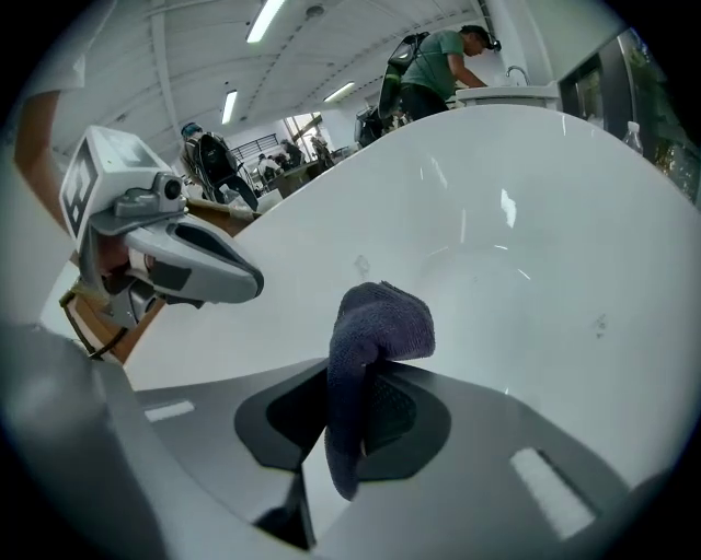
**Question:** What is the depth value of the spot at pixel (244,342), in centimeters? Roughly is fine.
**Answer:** 26 centimeters

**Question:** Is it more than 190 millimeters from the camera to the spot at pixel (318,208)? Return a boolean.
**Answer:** true

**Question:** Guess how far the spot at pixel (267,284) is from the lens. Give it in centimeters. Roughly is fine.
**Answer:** 28 centimeters

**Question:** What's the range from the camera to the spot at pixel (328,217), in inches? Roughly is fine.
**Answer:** 14 inches

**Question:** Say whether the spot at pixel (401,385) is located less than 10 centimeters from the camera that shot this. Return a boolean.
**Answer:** true

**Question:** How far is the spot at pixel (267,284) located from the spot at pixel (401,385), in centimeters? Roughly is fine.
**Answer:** 28 centimeters

